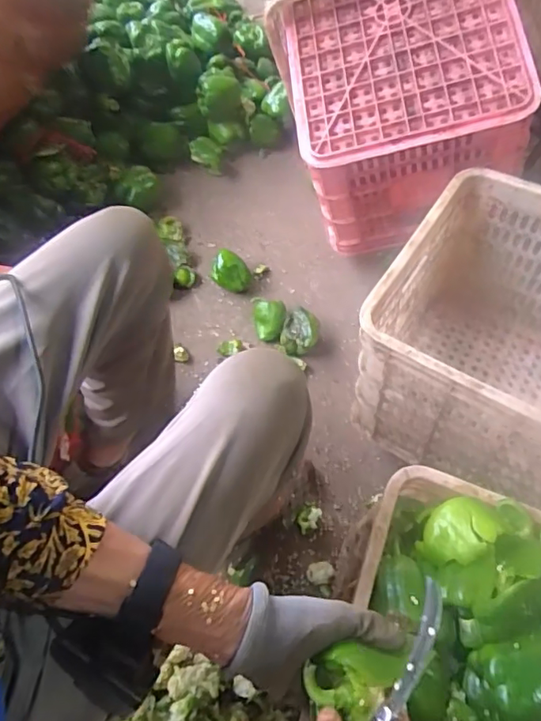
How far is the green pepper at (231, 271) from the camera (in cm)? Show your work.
Endpoints: (212, 260), (251, 284)
True size ≈ 9.0 cm
Size in the image = √((251 − 212)² + (284 − 260)²) = 46 px
Focal length ≈ 540 px
Depth = focal length × true size ÷ size in the image = 540 × 9.0 ÷ 46 = 105.7 cm
